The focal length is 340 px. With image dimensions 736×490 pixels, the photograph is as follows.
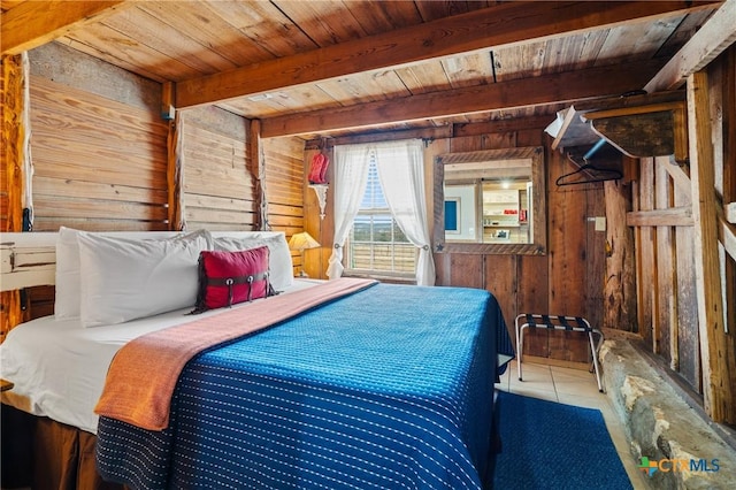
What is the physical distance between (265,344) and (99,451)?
67 centimetres

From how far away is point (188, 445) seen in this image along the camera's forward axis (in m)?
1.09

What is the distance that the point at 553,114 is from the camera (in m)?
3.18

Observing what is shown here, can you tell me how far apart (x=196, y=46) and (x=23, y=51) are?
812 mm

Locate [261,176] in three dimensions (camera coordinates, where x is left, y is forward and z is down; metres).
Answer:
(1.08, 3.45, -0.70)

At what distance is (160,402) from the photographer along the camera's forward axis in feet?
3.62

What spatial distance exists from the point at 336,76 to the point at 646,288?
8.63ft

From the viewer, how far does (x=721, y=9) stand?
1.20 m

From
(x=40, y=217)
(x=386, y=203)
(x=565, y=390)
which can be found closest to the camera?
(x=40, y=217)

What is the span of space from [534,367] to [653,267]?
134 cm

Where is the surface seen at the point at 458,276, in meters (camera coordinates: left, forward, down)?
(-0.94, 3.54, 0.33)

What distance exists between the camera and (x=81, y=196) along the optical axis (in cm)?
208

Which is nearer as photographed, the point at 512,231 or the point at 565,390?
the point at 565,390

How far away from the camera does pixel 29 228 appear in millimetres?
1788

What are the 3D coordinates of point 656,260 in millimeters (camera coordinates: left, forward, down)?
(-1872, 2201, 101)

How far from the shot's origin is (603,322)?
2.93 m

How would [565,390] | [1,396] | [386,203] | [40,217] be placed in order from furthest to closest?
[386,203], [565,390], [40,217], [1,396]

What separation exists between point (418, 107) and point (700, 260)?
212cm

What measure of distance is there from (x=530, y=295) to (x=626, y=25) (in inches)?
89.2

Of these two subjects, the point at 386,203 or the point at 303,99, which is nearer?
the point at 303,99

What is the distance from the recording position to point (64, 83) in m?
2.01

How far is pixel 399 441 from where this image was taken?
0.85 metres
